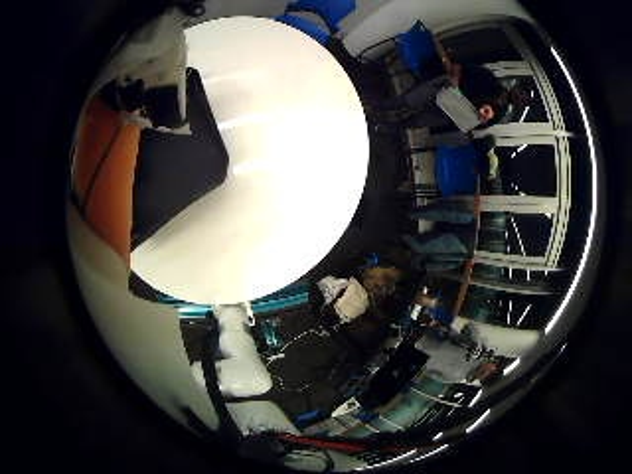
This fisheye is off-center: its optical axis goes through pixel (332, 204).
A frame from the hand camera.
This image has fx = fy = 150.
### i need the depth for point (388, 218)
Its depth is about 1.85 meters.

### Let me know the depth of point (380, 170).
Roughly 1.77 meters.

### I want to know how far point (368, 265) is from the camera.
Point (368, 265) sits about 1.28 meters away.

